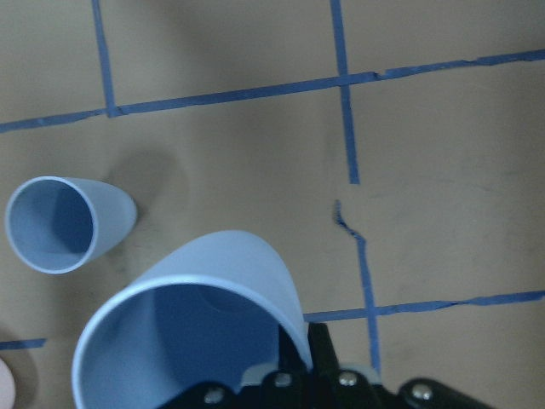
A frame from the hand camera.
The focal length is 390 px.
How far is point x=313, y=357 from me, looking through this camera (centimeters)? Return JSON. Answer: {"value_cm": 13.1}
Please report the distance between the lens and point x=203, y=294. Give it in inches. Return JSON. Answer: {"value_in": 9.2}
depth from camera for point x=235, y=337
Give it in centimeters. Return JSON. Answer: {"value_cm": 21.5}
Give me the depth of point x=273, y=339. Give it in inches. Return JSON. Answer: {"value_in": 8.2}
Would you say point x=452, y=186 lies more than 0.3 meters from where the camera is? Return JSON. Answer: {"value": true}
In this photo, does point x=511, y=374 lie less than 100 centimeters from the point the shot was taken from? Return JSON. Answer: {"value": true}
